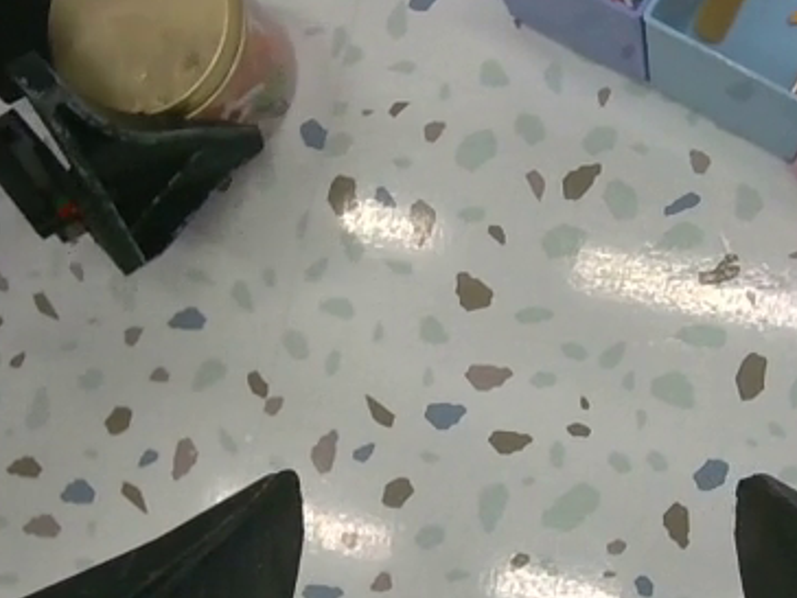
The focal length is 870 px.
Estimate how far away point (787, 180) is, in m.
0.369
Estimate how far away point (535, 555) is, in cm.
38.5
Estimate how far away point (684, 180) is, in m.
0.376
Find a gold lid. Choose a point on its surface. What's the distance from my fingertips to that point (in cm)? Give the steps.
Where the fingertips would meet: at (514, 491), depth: about 14.9 cm
Gold lid: at (147, 1), depth: about 34.4 cm
Forward = object depth - fingertip depth = 34.4 - 14.9 = 19.5 cm
Right of the fingertips: about -15.0 cm
Down from the fingertips: about -17.4 cm
Straight-line distance = sqrt(forward^2 + right^2 + down^2) = sqrt(19.5^2 + (-15.0)^2 + (-17.4)^2) = 30.1 cm
